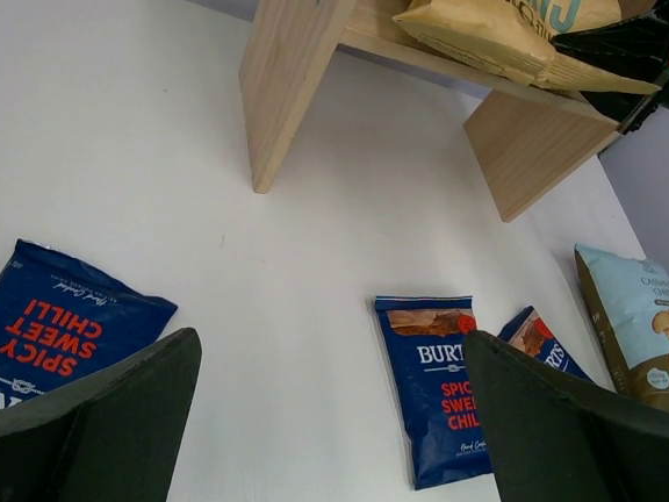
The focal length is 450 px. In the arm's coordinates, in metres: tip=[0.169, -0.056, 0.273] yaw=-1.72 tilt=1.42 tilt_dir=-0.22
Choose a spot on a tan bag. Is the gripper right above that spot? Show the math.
Tan bag: at (500, 37)
Going straight down, the gripper lands at: (201, 464)
Gap right in the image ≈ 0.131 m
Gap up in the image ≈ 0.272 m
Image right, in the arm's axes = (cos(yaw), sin(yaw)) = (cos(-1.72), sin(-1.72)) = (-0.149, -0.989)
Image up, in the arm's axes = (-sin(yaw), cos(yaw)) = (0.989, -0.149)
Move = gap right × image right + gap up × image up = 0.131 × (-0.149, -0.989) + 0.272 × (0.989, -0.149) = (0.249, -0.170) m
Goal = tip + move = (0.169, -0.056) + (0.249, -0.170) = (0.418, -0.226) m
Length of the move = √(0.249² + (-0.170)²) = 0.301 m
Lined up (within 0.02 m)? 0.301 ≥ 0.02, so no
